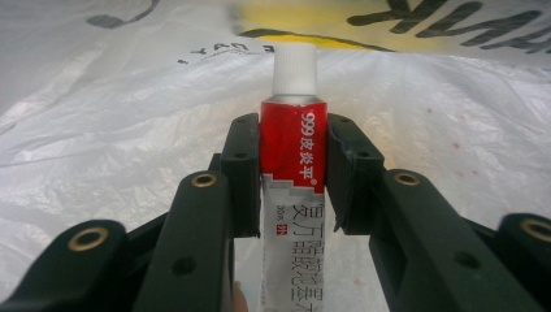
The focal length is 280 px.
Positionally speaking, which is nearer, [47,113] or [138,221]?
[138,221]

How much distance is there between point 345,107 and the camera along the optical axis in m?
0.228

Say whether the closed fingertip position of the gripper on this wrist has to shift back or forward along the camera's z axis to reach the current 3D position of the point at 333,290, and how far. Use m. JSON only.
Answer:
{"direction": "forward", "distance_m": 0.031}

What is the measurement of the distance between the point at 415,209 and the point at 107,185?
0.557 ft

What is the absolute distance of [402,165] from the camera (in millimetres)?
191

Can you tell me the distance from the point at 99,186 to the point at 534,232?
0.195 m

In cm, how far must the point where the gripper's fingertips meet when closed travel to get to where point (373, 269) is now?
8.7

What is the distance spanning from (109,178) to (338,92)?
7.17 inches

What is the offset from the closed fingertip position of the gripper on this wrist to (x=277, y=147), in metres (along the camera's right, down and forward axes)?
(-0.004, 0.002, -0.011)

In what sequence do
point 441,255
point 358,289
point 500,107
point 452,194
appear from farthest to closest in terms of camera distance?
point 500,107, point 452,194, point 358,289, point 441,255

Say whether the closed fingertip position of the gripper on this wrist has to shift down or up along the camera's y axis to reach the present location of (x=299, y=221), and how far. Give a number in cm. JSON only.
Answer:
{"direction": "down", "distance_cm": 2.8}

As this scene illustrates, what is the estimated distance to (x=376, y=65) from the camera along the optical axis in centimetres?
26.8

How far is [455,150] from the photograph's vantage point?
7.92 inches

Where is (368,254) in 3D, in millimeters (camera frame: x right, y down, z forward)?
(49, 52, 150)

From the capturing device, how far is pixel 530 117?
21.7cm

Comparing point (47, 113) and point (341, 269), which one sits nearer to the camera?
point (341, 269)

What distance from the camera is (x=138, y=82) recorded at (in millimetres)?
227

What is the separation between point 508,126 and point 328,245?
0.178 m

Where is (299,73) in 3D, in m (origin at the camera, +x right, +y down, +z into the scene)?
(0.008, -0.029, 0.100)

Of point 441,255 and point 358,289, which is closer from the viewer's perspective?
point 441,255

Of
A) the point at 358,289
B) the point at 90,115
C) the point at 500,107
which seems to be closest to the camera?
the point at 358,289

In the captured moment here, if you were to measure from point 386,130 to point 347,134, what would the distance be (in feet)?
0.439

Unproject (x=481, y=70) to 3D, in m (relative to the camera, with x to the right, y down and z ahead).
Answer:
(0.191, -0.080, 0.261)

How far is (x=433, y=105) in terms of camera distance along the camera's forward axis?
0.761 ft

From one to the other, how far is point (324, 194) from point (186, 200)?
51mm

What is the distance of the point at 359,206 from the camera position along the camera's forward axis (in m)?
0.083

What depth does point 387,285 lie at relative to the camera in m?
0.072
